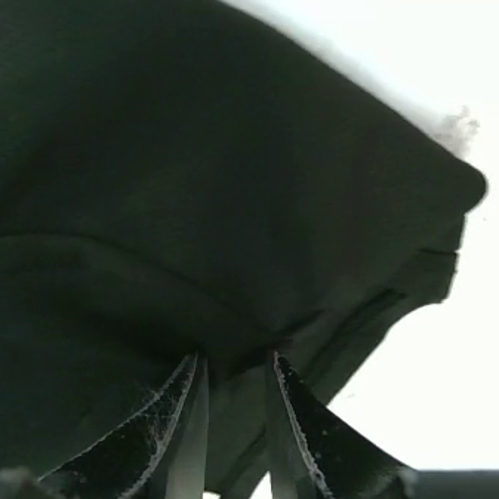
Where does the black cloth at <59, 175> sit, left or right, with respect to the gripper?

Left

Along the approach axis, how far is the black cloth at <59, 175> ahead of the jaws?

0.012 meters

